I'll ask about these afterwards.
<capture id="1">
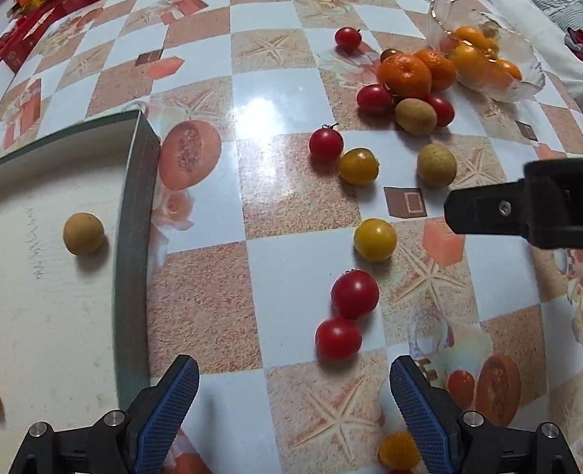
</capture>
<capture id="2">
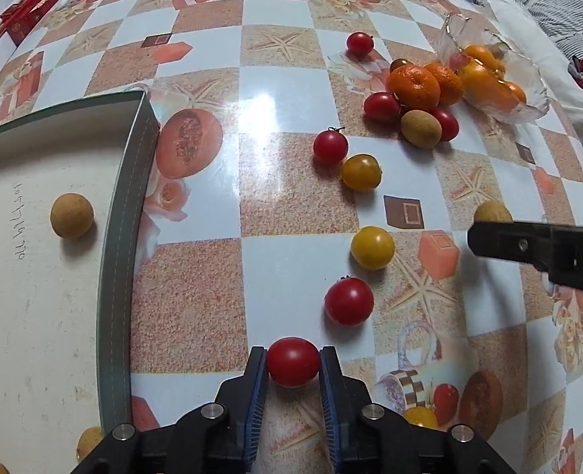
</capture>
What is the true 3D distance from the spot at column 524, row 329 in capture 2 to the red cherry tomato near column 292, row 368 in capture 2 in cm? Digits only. 17.0
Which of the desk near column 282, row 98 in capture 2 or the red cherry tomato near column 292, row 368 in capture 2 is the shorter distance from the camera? red cherry tomato
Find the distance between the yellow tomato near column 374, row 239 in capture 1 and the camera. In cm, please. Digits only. 13.6
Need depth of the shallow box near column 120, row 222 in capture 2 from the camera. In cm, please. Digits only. 11.7
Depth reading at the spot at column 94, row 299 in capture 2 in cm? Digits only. 12.4
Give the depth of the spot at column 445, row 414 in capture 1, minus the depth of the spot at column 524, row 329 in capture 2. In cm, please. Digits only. -8.3
